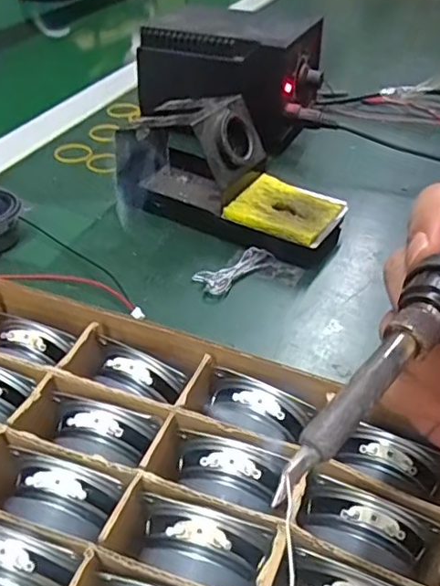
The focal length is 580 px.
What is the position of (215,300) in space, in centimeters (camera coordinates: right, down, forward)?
(-0.3, 0.5, 36.0)

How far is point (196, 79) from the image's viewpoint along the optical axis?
1.678 ft

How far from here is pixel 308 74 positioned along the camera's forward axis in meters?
0.518

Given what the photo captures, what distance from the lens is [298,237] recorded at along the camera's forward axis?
37.9 centimetres

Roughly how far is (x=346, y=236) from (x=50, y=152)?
263 mm

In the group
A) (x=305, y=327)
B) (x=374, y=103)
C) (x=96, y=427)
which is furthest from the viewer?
(x=374, y=103)

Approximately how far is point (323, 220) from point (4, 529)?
29.1cm

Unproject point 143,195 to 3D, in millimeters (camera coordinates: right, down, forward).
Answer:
(-56, -71, 427)

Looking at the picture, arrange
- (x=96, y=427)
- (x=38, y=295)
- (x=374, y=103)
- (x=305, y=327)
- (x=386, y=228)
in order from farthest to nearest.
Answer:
(x=374, y=103) > (x=386, y=228) > (x=305, y=327) > (x=38, y=295) > (x=96, y=427)

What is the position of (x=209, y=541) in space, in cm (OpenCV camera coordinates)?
(-0.4, 8.3, 18.9)

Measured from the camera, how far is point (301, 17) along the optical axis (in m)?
1.021

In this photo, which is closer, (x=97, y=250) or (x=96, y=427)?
(x=96, y=427)

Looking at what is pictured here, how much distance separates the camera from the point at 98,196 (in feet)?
1.471

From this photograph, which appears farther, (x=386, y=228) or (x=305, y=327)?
(x=386, y=228)

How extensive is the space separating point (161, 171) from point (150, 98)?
0.336 ft

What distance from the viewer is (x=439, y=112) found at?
2.072ft

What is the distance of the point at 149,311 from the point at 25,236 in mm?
118

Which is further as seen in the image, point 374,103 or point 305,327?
point 374,103

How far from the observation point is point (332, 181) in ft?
1.643

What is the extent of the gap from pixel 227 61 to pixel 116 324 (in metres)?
0.314

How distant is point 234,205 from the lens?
15.67 inches

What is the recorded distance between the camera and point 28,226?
40.5cm

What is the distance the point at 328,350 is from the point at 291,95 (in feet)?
0.913
